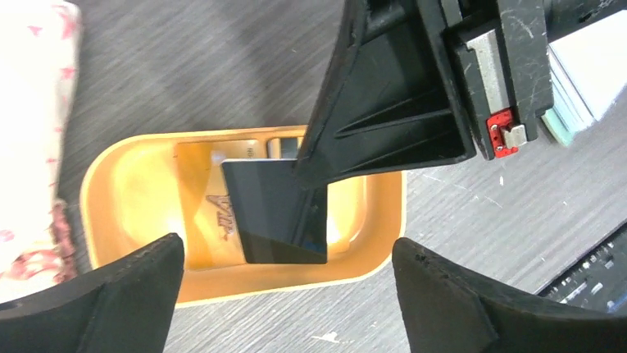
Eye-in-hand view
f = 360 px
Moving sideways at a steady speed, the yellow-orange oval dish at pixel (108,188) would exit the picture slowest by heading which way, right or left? Right
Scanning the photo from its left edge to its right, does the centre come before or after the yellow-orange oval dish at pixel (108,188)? After
